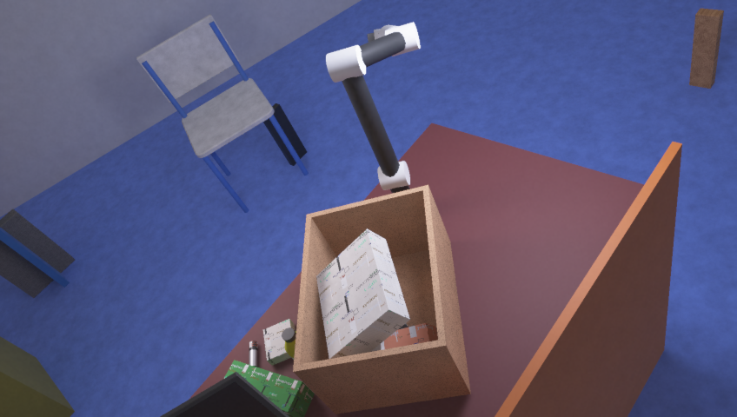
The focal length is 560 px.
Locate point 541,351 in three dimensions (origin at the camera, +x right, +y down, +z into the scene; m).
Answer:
(0.311, 0.257, 1.013)

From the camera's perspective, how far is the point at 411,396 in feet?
3.839

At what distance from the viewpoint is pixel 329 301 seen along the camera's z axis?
1.186 metres

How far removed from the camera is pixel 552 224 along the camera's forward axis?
1360 millimetres

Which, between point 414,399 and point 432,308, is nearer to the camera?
point 414,399

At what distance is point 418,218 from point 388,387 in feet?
1.320

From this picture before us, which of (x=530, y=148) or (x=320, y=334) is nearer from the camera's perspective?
(x=320, y=334)

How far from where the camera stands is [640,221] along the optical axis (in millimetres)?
1160

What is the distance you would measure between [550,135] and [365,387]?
74.80 inches

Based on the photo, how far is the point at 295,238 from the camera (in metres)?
2.801

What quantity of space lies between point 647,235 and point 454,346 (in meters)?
0.504

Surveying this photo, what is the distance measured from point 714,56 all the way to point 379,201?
192.1 centimetres

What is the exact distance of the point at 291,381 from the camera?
1245 mm

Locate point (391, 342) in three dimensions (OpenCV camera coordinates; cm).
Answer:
(4.8, 28.3, 118.8)

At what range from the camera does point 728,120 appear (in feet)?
7.816

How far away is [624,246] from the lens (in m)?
1.132

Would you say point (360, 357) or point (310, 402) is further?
point (310, 402)
